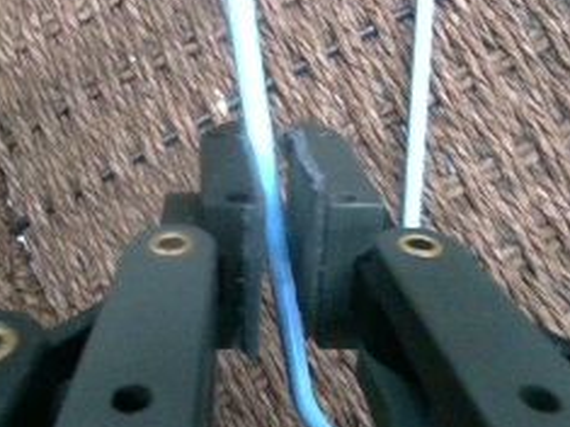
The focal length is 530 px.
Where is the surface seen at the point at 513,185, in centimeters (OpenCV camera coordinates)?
(6.5, -0.8, 15.8)

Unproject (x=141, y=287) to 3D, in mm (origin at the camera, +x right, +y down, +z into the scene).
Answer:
(-19, 10, 68)

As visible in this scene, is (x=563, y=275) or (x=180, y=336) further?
(x=563, y=275)

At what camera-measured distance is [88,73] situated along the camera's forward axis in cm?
15.9

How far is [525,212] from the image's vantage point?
0.157 m

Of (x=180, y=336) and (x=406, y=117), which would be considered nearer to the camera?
(x=180, y=336)

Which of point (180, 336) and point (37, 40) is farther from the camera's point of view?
point (37, 40)

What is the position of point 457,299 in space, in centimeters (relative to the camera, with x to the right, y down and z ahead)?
(2.2, 1.1, 7.1)

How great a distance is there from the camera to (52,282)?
15.3 centimetres

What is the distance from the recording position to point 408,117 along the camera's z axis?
0.159 meters

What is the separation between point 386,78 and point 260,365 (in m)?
0.092

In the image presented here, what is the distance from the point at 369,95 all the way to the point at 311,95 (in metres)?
0.017

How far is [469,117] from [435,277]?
0.098m

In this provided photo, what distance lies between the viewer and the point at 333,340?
0.092 meters

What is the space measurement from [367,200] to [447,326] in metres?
0.027

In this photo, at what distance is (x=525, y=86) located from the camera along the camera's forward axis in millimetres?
161

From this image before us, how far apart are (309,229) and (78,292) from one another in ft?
0.304

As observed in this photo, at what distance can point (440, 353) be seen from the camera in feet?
0.205

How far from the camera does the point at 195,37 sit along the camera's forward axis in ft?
0.528

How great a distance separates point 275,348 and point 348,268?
71mm

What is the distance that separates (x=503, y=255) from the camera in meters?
0.155
